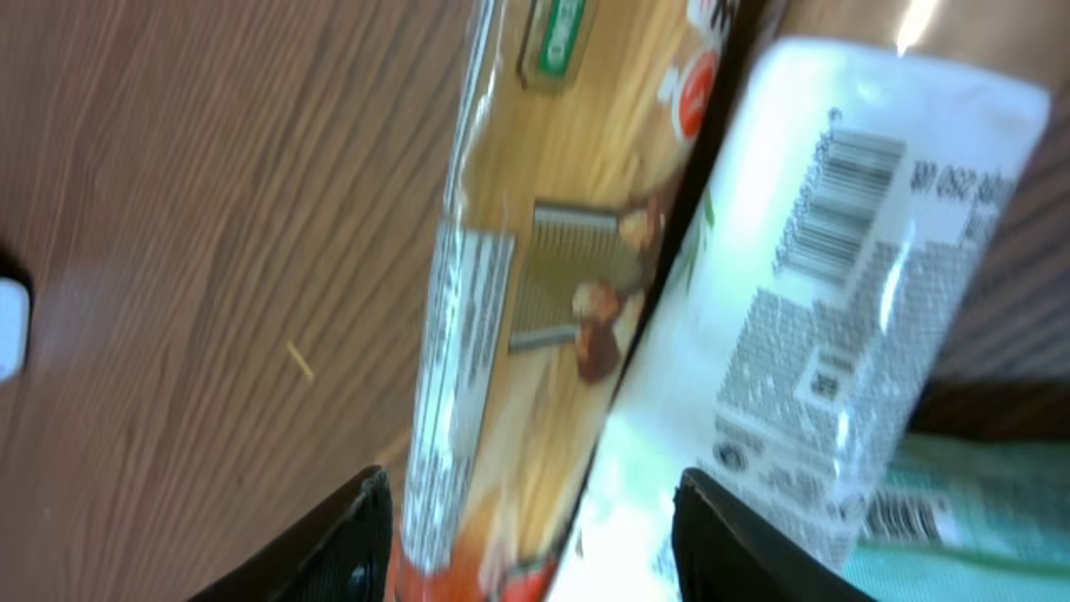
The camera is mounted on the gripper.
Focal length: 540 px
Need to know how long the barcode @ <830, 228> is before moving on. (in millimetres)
around 27 mm
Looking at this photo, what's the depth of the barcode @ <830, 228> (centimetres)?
around 10.1 cm
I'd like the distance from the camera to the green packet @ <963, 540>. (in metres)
around 0.116 m
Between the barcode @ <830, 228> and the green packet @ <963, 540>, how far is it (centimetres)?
around 7.7 cm
